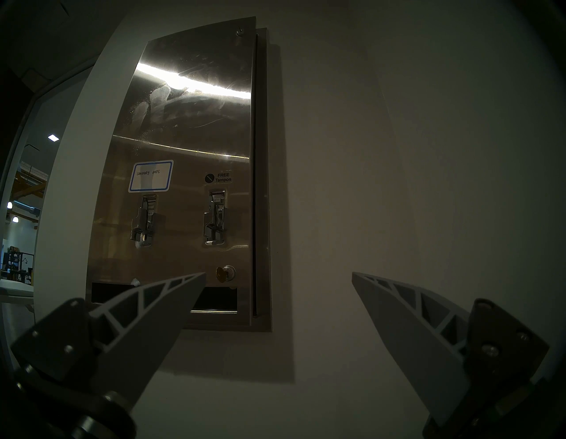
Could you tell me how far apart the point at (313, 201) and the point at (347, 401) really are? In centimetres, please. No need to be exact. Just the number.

33

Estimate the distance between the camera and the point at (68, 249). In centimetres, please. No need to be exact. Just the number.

40

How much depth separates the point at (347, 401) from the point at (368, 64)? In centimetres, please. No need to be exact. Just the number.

17

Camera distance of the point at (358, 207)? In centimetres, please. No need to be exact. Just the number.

37

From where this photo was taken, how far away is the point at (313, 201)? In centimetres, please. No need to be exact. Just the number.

38

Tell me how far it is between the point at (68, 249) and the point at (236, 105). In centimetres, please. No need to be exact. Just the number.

48

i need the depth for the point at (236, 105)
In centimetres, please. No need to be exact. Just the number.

38

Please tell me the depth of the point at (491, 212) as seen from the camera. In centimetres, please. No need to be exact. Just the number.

34

